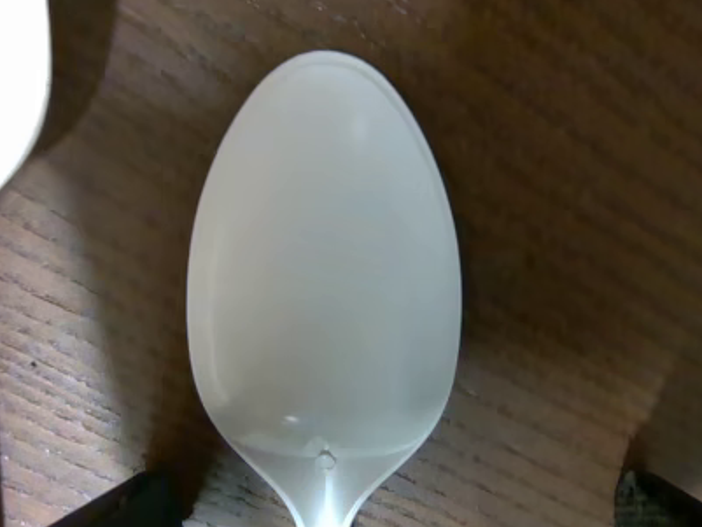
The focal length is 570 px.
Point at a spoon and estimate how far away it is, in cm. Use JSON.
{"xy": [324, 295], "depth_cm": 7.5}
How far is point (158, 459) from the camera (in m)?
0.091
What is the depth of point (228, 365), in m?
0.081
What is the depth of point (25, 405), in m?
0.086
